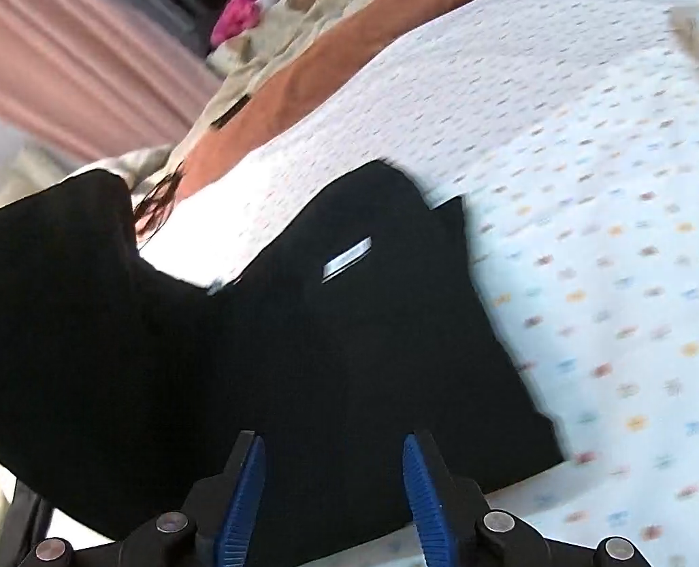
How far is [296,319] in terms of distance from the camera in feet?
1.039

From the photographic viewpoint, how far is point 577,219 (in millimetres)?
242

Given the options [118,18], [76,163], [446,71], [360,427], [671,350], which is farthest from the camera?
[76,163]

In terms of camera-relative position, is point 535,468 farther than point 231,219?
No

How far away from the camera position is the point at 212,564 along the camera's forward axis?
0.061 m

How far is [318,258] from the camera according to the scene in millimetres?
348

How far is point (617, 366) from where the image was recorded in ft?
0.580

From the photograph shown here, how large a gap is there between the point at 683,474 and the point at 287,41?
1.254 meters

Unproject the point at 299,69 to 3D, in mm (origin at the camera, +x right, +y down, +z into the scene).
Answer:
(-88, -404, 721)

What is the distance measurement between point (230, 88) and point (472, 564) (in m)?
1.299

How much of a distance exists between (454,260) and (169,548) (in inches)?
9.16

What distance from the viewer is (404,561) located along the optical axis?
0.182 meters

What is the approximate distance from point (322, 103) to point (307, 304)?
517 mm

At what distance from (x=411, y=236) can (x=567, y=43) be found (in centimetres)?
31.8

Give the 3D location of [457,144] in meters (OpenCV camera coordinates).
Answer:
(0.104, -0.136, 0.386)

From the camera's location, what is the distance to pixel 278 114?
2.424 feet

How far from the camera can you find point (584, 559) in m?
0.062

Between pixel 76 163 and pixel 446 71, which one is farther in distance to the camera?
pixel 76 163

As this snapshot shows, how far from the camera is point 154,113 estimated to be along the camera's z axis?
1.427 m

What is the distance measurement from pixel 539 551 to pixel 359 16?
84.8 centimetres

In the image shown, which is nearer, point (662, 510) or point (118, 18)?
point (662, 510)

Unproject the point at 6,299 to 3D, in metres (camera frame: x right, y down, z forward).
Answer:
(-0.177, 0.001, 0.168)

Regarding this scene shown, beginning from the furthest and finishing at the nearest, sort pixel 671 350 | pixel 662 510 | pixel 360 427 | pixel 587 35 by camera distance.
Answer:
pixel 587 35 → pixel 360 427 → pixel 671 350 → pixel 662 510
